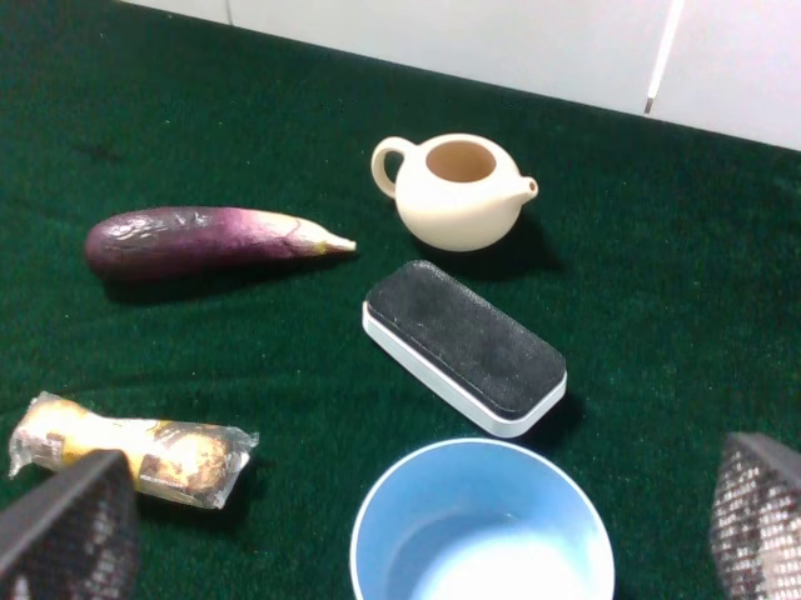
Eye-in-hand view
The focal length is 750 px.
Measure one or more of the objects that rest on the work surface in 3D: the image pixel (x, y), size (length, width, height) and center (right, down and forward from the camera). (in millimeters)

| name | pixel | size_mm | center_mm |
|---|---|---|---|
| black and white eraser | [497, 373] | [126, 60, 32] | [36, 32, 451] |
| purple eggplant | [157, 243] | [170, 30, 43] | [-119, -38, 508] |

